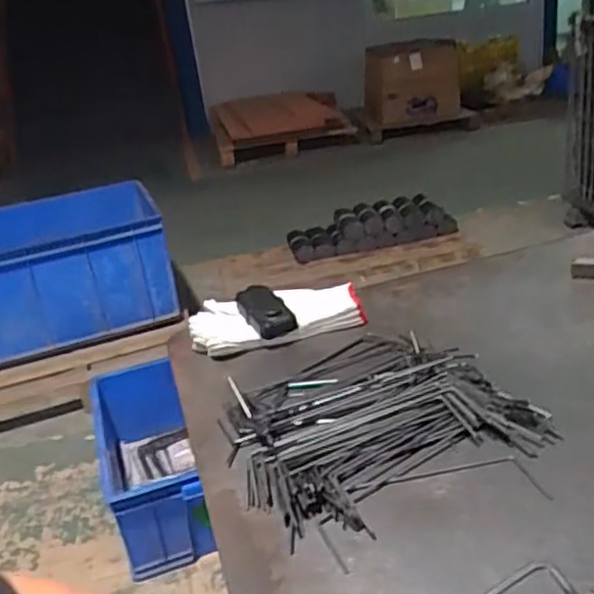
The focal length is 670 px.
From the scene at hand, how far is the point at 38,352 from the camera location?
2073 mm

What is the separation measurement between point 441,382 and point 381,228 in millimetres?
1957

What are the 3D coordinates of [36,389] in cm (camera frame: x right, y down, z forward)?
(-80.1, 28.4, 206.7)

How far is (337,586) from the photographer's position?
0.50m

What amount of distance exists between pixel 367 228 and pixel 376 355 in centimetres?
186.6

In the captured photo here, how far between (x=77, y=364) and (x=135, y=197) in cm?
56.6

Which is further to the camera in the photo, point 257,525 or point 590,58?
point 590,58

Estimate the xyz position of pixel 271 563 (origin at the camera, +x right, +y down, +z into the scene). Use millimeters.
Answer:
(-20, 210, 529)

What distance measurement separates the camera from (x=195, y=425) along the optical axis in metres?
0.71

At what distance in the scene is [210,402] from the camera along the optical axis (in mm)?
737

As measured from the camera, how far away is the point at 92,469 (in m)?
1.84

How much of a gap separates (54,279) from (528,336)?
1748 mm

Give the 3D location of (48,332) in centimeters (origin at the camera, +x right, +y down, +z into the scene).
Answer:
(-86.4, 12.2, 233.7)

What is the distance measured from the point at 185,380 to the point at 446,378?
12.56 inches

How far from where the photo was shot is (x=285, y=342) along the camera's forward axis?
83.0cm

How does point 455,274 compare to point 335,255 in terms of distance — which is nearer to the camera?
point 455,274

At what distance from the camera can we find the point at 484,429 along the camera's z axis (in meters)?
0.61

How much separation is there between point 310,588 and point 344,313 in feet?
1.29

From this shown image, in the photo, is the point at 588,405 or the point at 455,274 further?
the point at 455,274

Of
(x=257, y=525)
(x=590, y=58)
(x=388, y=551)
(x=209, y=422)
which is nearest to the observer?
(x=388, y=551)

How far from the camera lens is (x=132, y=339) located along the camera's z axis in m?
2.18

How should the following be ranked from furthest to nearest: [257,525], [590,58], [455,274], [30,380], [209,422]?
[590,58]
[30,380]
[455,274]
[209,422]
[257,525]

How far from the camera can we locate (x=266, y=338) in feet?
2.71
